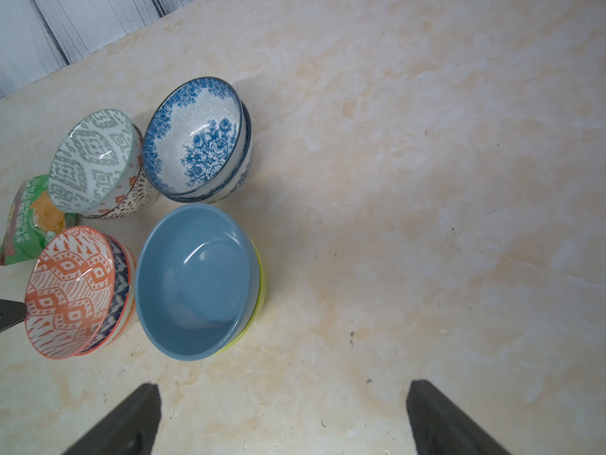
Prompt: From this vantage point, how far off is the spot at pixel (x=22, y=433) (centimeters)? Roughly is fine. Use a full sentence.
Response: Looking through the camera, the spot at pixel (x=22, y=433) is about 27 cm away.

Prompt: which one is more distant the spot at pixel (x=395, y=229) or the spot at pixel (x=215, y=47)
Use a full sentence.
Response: As for the spot at pixel (x=395, y=229) and the spot at pixel (x=215, y=47), the farther away is the spot at pixel (x=215, y=47).

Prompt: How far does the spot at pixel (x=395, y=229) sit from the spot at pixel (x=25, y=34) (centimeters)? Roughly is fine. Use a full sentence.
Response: A string stretched from the spot at pixel (x=25, y=34) to the spot at pixel (x=395, y=229) would measure 68 cm.

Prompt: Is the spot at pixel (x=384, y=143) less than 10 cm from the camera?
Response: no

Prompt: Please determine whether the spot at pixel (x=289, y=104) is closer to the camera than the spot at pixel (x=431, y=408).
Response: no

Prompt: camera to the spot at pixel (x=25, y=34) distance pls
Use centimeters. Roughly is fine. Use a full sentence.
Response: The camera is separated from the spot at pixel (x=25, y=34) by 41 cm.

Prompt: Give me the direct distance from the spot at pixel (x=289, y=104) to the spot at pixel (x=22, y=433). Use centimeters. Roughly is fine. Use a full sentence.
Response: Taking depth into account, the spot at pixel (x=289, y=104) and the spot at pixel (x=22, y=433) are 49 cm apart.

